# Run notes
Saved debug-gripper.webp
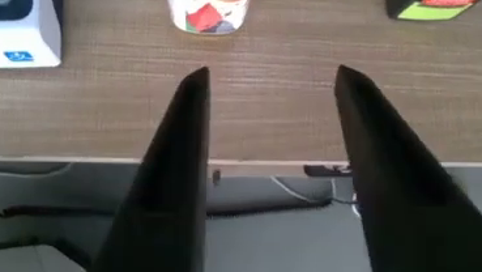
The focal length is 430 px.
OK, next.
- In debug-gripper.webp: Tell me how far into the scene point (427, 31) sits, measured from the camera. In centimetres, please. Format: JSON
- {"answer_cm": 38.3}
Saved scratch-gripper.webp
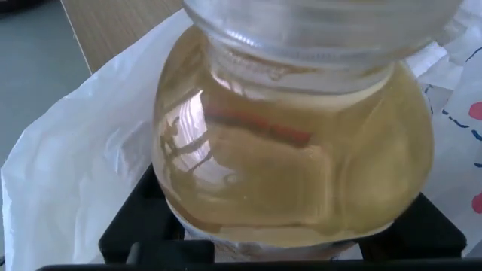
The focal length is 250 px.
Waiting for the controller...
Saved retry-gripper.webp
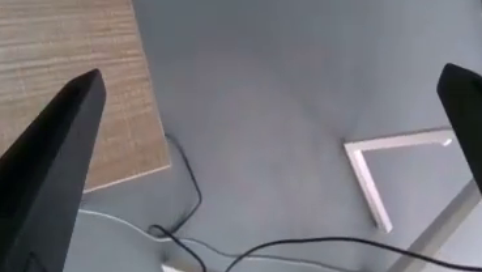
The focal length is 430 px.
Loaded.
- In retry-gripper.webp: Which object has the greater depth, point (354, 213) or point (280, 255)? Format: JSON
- {"answer": "point (354, 213)"}
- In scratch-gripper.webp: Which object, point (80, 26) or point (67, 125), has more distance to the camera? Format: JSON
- {"answer": "point (80, 26)"}
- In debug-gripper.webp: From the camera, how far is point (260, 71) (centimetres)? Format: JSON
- {"answer_cm": 35.7}
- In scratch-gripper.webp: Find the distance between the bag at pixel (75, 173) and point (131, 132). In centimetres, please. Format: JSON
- {"answer_cm": 4.5}
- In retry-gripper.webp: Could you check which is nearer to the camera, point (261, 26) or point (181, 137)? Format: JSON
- {"answer": "point (181, 137)"}
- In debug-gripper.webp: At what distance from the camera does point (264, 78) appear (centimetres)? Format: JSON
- {"answer_cm": 35.5}
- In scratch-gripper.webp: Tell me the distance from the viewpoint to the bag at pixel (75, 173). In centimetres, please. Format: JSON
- {"answer_cm": 16.7}
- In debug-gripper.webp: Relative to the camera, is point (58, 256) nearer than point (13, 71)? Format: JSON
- {"answer": false}
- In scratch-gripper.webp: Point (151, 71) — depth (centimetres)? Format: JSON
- {"answer_cm": 18.6}
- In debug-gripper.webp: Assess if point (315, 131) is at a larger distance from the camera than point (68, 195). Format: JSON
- {"answer": false}
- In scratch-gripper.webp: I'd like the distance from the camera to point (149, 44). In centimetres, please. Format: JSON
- {"answer_cm": 18.7}
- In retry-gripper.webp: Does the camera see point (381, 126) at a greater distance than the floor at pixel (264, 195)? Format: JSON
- {"answer": true}
